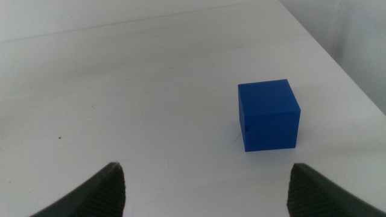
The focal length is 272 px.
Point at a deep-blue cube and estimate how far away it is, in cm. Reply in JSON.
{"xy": [268, 114], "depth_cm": 24.8}
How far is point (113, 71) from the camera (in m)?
0.450
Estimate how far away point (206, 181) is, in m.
0.262
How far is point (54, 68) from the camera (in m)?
0.485
